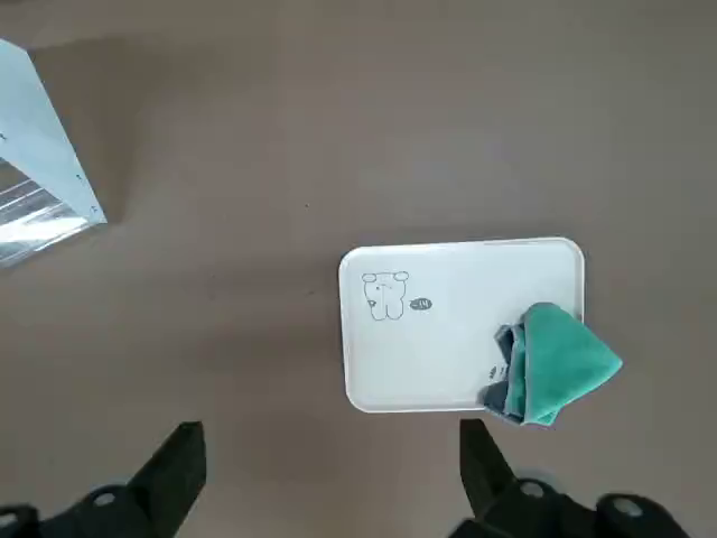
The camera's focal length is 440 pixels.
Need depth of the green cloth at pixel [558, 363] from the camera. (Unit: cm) 52 cm
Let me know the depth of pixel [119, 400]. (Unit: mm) 600 mm
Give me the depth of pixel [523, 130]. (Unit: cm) 53 cm
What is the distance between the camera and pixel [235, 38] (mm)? 535 mm
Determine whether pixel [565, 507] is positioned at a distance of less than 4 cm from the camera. no
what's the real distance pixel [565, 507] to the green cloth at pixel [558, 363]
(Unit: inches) 18 in
